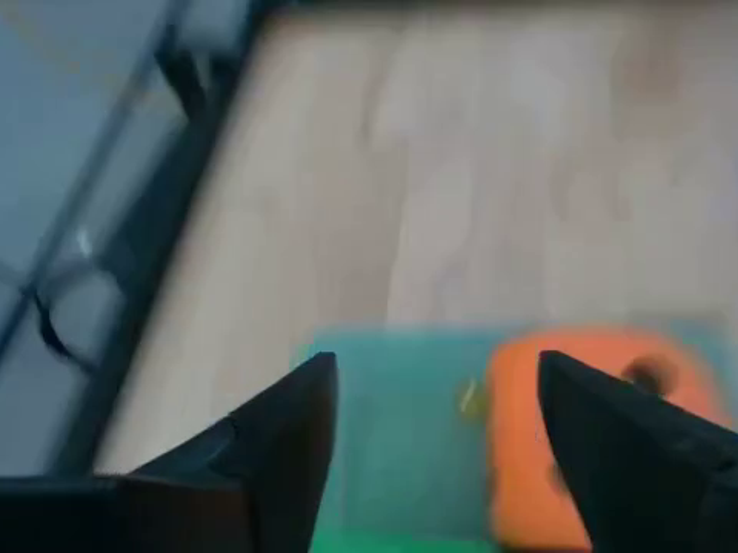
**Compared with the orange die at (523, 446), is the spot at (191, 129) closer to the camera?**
No.

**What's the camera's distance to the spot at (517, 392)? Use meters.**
0.173

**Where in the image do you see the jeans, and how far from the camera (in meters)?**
Can't see any jeans.

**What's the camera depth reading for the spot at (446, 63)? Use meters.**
0.376

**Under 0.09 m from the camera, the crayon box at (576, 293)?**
Not found.

